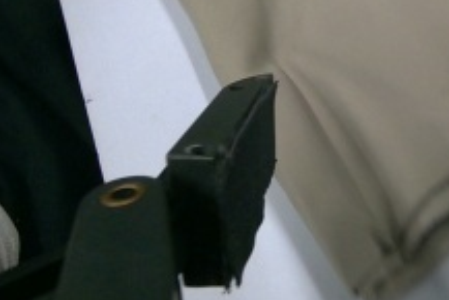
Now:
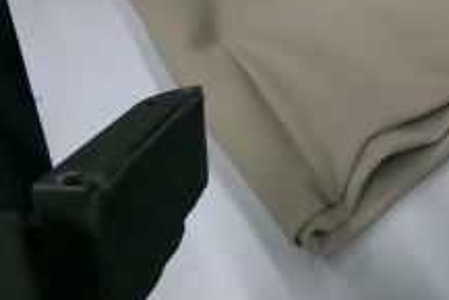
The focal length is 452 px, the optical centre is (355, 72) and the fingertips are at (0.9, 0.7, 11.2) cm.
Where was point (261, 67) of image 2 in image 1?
[317, 91]
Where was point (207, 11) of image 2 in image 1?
[263, 24]
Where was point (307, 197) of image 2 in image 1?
[367, 245]
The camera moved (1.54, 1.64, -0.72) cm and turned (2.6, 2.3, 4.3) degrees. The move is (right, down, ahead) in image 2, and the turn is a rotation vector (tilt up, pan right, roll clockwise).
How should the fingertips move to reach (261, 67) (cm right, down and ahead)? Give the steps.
In image 1: (317, 91)
Lens distortion: small
Corrected for the turn = (317, 91) rotated by (-2.6, -2.3, -4.3) degrees = (301, 115)
Parallax in y = 115 - 67 = 48 px
Pixels from centre = 115 - 72 = 43 px
Depth = (focal length × move down - pixels from centre × move ahead) / parallax = (452 × 1.64 - 43 × (-0.72)) / 48 = (741.28 - (-30.96)) / 48 = 772.24 / 48 = 16.1 cm
Right of the camera = (x - centre x) × depth / focal length = (261 - 355) × 16.1 / 452 = -3.3 cm
Down from the camera = (y - centre y) × depth / focal length = (67 - 72) × 16.1 / 452 = -0.2 cm
From the fingertips = (right, down, depth) - fingertips = (-3.3, -0.2, 16.1) - (0.9, 0.7, 11.2) = (-4.2, -0.9, 4.9) cm
If I closed now, would that point be between the fingertips? no
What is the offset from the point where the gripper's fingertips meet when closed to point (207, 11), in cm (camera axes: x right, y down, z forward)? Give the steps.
In image 1: (263, 24)
Lens distortion: small
Corrected for the turn = (263, 24) rotated by (-2.6, -2.3, -4.3) degrees = (242, 52)
Parallax in y = 52 - 11 = 41 px
Pixels from centre = 52 - 72 = -20 px
Depth = (focal length × move down - pixels from centre × move ahead) / parallax = (452 × 1.64 - (-20) × (-0.72)) / 41 = (741.28 - 14.4) / 41 = 726.88 / 41 = 17.7 cm
Right of the camera = (x - centre x) × depth / focal length = (207 - 355) × 17.7 / 452 = -5.8 cm
Down from the camera = (y - centre y) × depth / focal length = (11 - 72) × 17.7 / 452 = -2.4 cm
From the fingertips = (right, down, depth) - fingertips = (-5.8, -2.4, 17.7) - (0.9, 0.7, 11.2) = (-6.7, -3.1, 6.5) cm
If I closed now, would that point be between the fingertips? no
